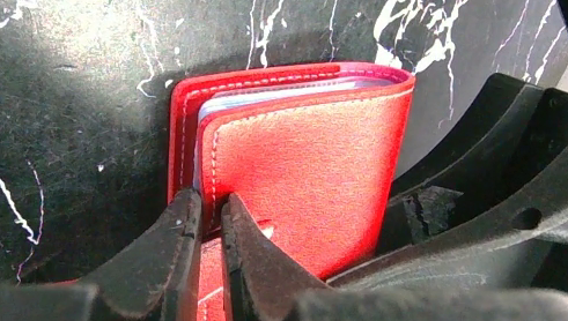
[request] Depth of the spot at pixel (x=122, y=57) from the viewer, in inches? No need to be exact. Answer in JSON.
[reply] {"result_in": 5}
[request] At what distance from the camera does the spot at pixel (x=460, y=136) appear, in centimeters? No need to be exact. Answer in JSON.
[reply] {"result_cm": 21}
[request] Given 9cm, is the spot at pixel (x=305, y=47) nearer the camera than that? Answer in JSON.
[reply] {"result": false}
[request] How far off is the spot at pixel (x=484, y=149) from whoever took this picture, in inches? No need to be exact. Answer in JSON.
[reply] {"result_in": 8}
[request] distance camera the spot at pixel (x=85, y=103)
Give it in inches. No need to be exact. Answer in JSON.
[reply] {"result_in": 5}
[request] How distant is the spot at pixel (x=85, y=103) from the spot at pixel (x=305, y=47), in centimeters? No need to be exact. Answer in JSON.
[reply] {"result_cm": 7}
